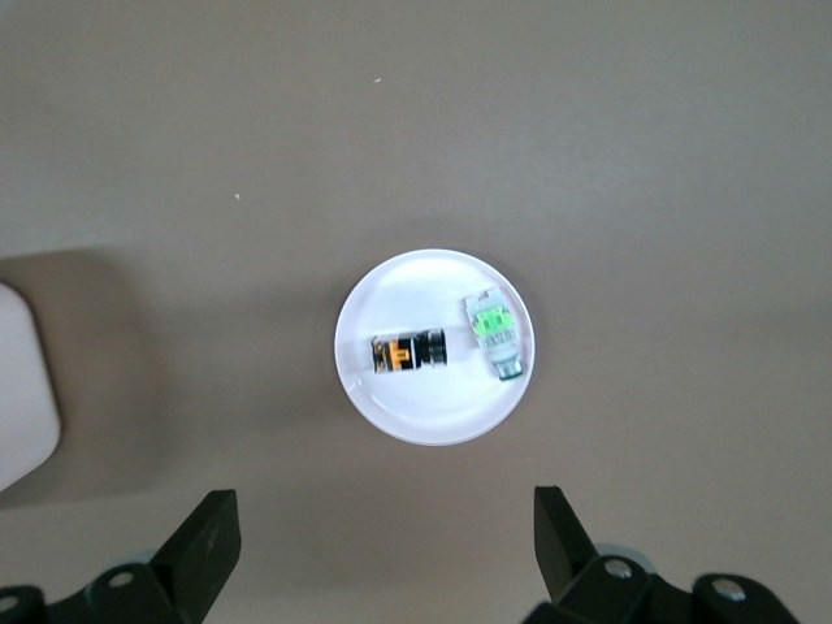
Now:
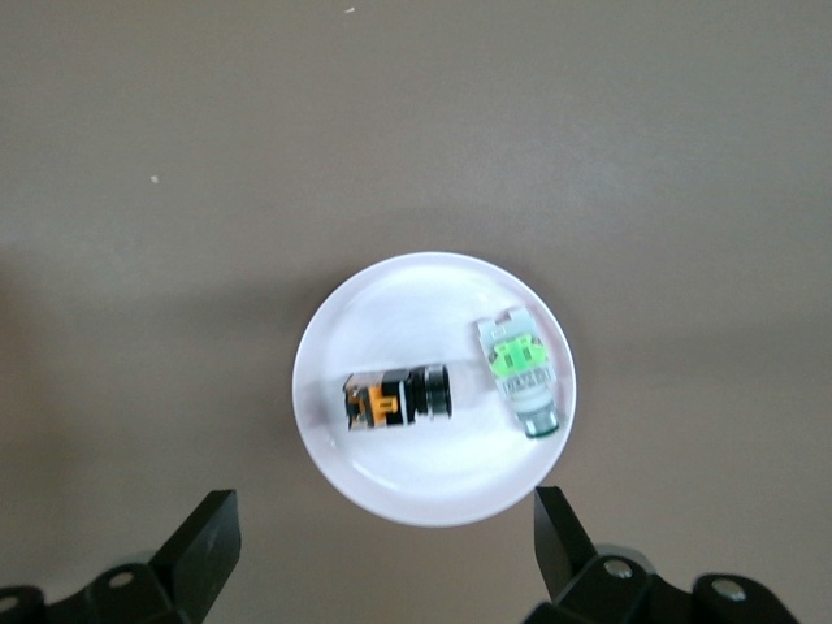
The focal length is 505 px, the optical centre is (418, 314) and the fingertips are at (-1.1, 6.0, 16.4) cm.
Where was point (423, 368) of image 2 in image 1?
[427, 331]
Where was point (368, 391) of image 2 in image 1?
[389, 345]
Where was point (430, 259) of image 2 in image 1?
[432, 254]
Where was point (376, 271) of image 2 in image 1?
[393, 262]
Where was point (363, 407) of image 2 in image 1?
[385, 356]
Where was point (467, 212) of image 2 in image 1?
[458, 221]
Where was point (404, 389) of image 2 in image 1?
[414, 344]
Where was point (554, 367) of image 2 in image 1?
[518, 330]
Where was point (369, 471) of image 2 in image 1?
[389, 404]
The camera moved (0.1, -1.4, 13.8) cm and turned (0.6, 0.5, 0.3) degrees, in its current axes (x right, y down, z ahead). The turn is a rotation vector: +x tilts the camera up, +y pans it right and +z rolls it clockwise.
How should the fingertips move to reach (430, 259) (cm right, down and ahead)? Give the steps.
Match in image 1: (432, 254)
Lens distortion: small
Corrected for the turn = (432, 254) rotated by (-0.6, -0.5, -0.3) degrees = (427, 259)
Disparity in x = 427 − 430 = -3 px, too small to triangulate
Depth by eye ≈ 32.3 cm
Right of the camera = (x − centre x) × depth ÷ focal length = (430 − 418) × 32.3 ÷ 505 = 0.8 cm
Down from the camera = (y − centre y) × depth ÷ focal length = (259 − 314) × 32.3 ÷ 505 = -3.5 cm
Offset = (right, down, depth) − fingertips = (0.8, -3.5, 32.3) − (-1.1, 6.0, 16.4) = (1.9, -9.5, 15.9) cm
Is that point where the fingertips would close? no
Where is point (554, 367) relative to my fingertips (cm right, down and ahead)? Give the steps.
Match in image 1: (518, 330)
Lens distortion: small
Corrected for the turn = (518, 330) rotated by (-0.6, -0.5, -0.3) degrees = (514, 335)
Disparity in x = 514 − 554 = -40 px
Pixels from centre = 514 − 418 = 96 px
Depth = (focal length × move right − pixels from centre × move ahead) ÷ disparity = (505 × 0.1 − 96 × 13.8) ÷ (-40) = (50.5 − 1324.8) ÷ (-40) = -1274.3 ÷ (-40) = 31.9 cm
Right of the camera = (x − centre x) × depth ÷ focal length = (554 − 418) × 31.9 ÷ 505 = 8.6 cm
Down from the camera = (y − centre y) × depth ÷ focal length = (367 − 314) × 31.9 ÷ 505 = 3.3 cm
Offset = (right, down, depth) − fingertips = (8.6, 3.3, 31.9) − (-1.1, 6.0, 16.4) = (9.7, -2.7, 15.5) cm
Is that point where the fingertips would close? no
